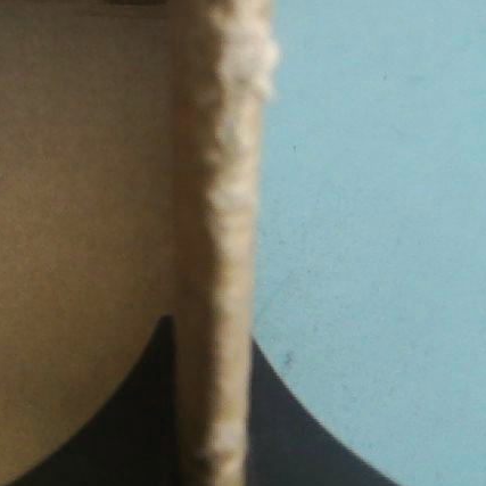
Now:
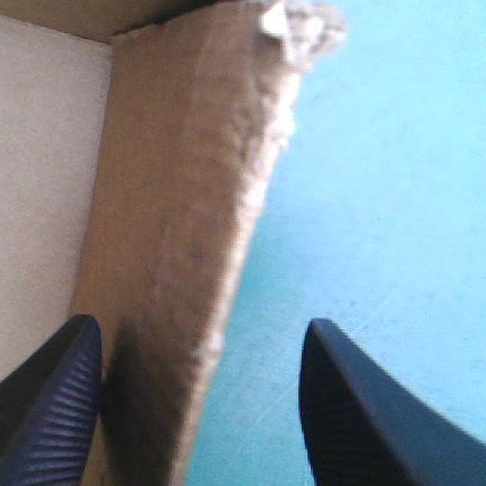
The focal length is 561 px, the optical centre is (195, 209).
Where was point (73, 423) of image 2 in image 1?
on the gripper
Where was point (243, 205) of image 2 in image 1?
moved
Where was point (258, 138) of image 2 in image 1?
moved
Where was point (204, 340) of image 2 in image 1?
moved
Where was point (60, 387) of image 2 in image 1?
on the gripper
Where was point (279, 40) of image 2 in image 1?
moved
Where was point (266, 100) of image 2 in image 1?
moved
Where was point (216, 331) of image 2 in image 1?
moved
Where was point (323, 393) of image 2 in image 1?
on the gripper
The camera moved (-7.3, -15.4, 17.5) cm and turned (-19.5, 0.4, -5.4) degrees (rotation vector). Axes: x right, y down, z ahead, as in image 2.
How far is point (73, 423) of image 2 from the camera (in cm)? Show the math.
In image 1: it moves with the camera, so can't triangulate
Estimated depth ~ 9.9 cm
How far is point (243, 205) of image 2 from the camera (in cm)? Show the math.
In image 1: it moved, so can't triangulate
Estimated depth ~ 8.2 cm
